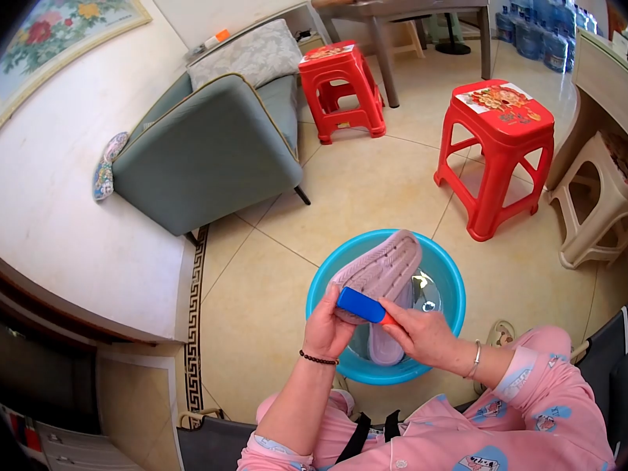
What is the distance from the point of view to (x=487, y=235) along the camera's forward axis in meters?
0.743

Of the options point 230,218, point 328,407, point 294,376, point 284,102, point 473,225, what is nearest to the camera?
point 294,376

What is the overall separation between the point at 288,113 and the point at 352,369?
3.494 ft

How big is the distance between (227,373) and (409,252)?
3.056ft

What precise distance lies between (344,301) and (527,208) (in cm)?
90.7

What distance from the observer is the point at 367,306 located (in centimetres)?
34.4

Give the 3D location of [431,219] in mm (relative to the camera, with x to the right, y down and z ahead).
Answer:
(470, -63, 889)

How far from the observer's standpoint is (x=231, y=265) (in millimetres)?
1181

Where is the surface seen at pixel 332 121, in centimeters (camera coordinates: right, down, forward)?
(9.3, -61.5, 120.9)

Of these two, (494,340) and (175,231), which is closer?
(494,340)

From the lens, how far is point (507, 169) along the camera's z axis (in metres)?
0.500

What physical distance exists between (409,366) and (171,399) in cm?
126.5

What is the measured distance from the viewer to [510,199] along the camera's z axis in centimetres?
76.4

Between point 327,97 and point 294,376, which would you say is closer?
point 294,376

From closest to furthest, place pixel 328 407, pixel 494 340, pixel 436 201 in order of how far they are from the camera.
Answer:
pixel 328 407 → pixel 494 340 → pixel 436 201

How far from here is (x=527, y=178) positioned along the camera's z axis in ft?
2.354

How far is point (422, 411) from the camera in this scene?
38.3 centimetres

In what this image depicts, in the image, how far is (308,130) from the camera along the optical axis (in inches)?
58.09

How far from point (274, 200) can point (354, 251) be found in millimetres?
761

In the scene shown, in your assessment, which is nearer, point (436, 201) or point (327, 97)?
point (436, 201)

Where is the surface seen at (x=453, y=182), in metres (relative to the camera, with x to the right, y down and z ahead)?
(0.520, -0.200, 0.788)

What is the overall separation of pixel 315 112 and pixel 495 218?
1.010 meters

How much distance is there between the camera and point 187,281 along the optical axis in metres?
1.222
